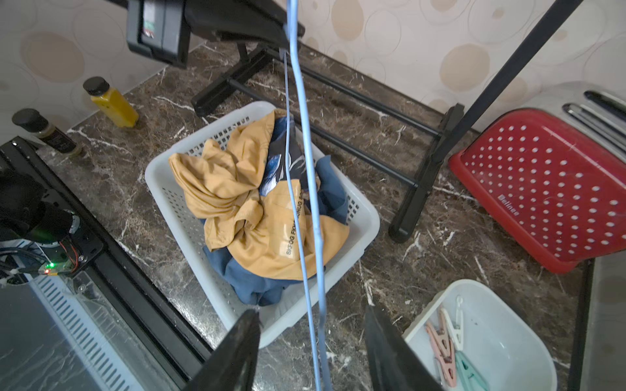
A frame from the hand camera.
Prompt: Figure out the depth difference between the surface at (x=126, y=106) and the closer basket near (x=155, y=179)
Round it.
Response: about 0.15 meters

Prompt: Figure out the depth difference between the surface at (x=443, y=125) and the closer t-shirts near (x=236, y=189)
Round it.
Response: about 0.24 meters

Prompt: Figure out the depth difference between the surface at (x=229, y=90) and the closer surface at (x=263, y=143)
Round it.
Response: about 0.23 meters

